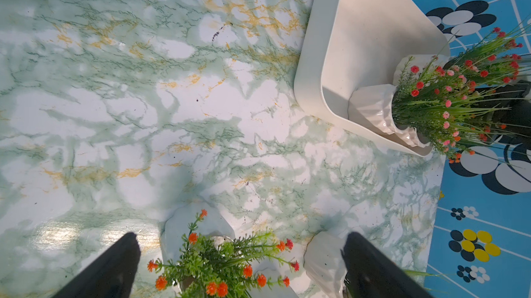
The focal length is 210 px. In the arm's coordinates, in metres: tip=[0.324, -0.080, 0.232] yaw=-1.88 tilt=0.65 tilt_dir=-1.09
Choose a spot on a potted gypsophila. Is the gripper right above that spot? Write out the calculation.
Potted gypsophila: at (215, 279)
Where the gripper would land: (160, 160)
Gap right in the picture: about 0.019 m
Gap up in the picture: about -0.066 m
Picture right, in the arm's axes = (cos(yaw), sin(yaw)) = (cos(-1.88), sin(-1.88)) = (-0.304, -0.953)
Picture up, in the arm's axes = (-sin(yaw), cos(yaw)) = (0.953, -0.304)
Move = gap right * picture right + gap up * picture up = 0.019 * (-0.304, -0.953) + (-0.066) * (0.953, -0.304) = (-0.069, 0.002) m
New position = tip + move = (0.324, -0.080) + (-0.069, 0.002) = (0.255, -0.078) m
Distance to move = sqrt((-0.069)^2 + 0.002^2) = 0.069 m
Lined up (within 0.02 m)? 0.069 >= 0.02, so no
